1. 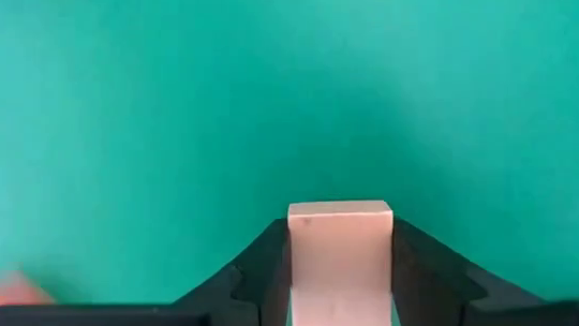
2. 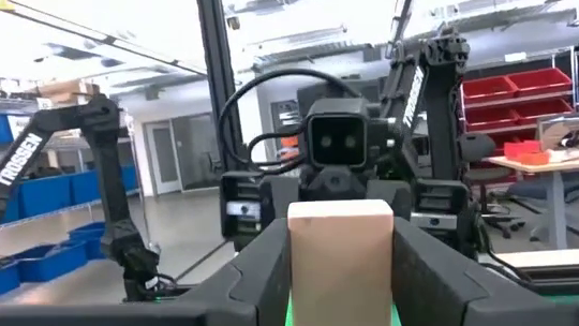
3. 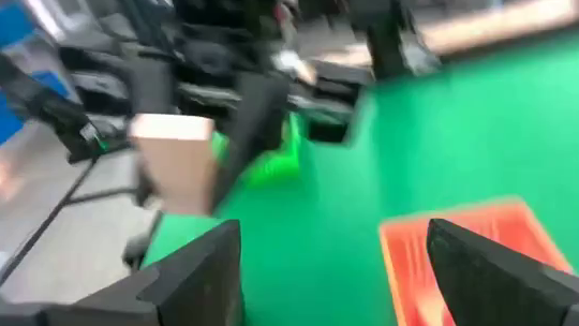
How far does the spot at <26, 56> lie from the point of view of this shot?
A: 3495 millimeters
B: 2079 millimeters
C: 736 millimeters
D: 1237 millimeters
A

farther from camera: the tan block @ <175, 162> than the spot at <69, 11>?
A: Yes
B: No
B

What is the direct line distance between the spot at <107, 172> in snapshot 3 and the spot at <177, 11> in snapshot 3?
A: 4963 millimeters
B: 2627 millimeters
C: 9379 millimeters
B

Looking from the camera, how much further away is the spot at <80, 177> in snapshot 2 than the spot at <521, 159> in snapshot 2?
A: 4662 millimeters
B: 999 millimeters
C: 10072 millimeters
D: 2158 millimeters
B

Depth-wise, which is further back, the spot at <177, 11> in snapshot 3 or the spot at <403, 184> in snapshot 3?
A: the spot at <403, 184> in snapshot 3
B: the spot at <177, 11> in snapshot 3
A

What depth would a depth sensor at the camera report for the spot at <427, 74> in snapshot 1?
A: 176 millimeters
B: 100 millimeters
B

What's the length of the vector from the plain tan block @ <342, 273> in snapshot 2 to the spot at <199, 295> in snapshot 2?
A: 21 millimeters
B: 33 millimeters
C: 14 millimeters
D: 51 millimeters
D

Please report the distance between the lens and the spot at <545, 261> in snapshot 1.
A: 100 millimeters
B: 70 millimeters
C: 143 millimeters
A

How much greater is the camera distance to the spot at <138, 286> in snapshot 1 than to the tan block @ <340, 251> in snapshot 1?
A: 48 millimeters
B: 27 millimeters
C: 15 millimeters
B

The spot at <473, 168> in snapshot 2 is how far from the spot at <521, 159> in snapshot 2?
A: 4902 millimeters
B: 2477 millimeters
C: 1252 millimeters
C

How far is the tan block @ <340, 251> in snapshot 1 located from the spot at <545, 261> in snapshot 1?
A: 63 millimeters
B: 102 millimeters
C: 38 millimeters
A

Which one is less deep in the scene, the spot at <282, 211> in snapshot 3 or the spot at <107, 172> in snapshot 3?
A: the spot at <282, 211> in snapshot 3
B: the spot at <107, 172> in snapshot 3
A

